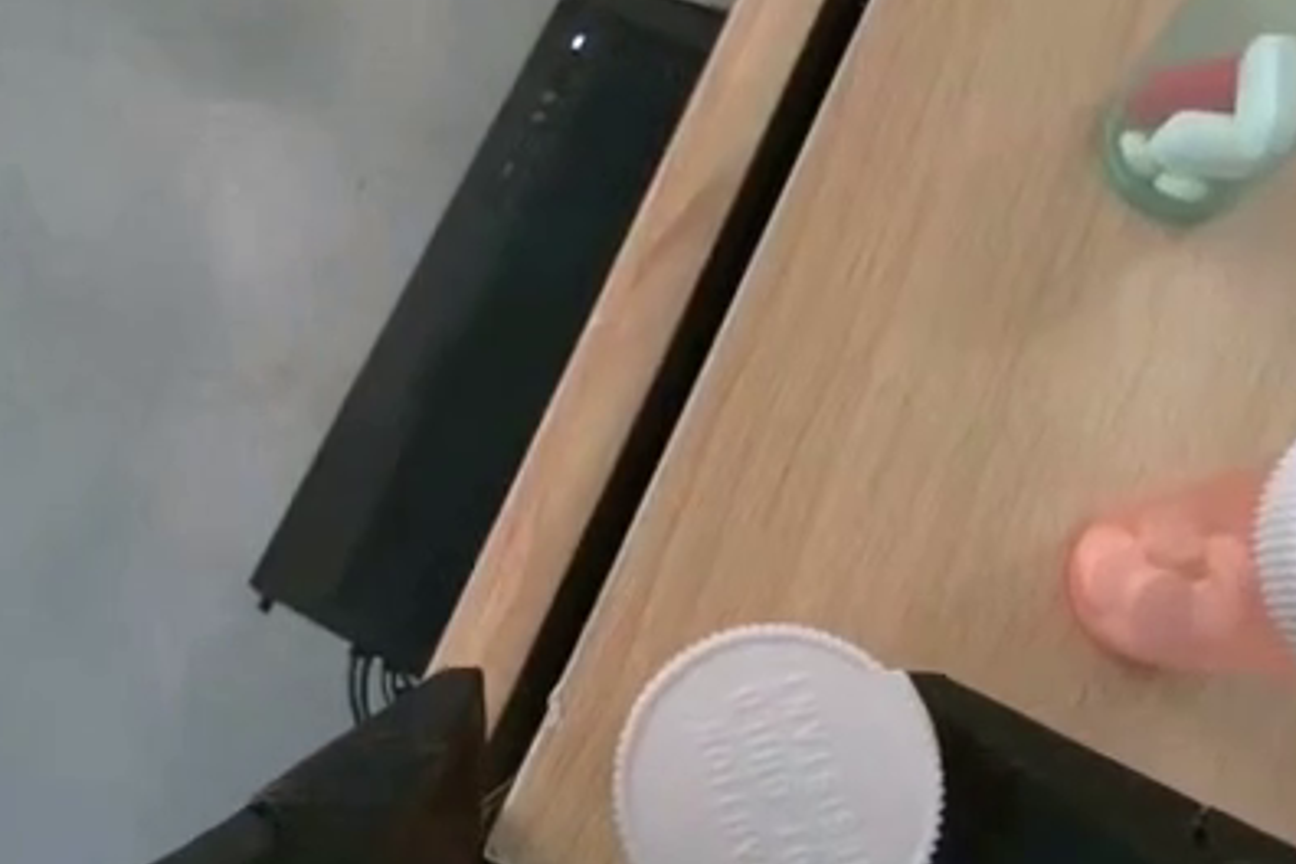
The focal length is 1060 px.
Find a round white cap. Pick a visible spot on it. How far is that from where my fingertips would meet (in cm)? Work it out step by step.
Where the fingertips would meet: pixel (711, 725), depth ≈ 11.0 cm
Round white cap: pixel (777, 770), depth ≈ 7.6 cm
Ahead = object depth - fingertip depth = 7.6 - 11.0 = -3.4 cm
Right of the fingertips ≈ 0.2 cm
Down from the fingertips ≈ -0.3 cm
Total distance = sqrt(ahead^2 + right^2 + down^2) = sqrt((-3.4)^2 + 0.2^2 + (-0.3)^2) = 3.4 cm
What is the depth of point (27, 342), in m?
1.169
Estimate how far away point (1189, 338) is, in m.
0.138
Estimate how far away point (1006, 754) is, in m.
0.085
